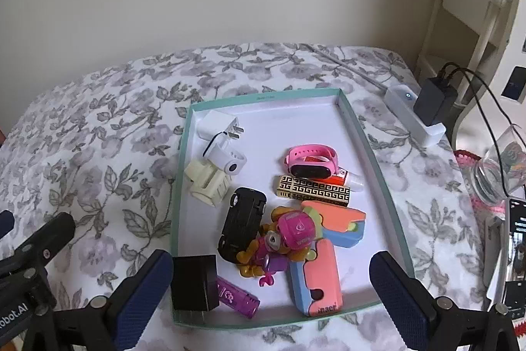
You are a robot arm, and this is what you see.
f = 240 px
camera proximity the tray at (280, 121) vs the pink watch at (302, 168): the pink watch
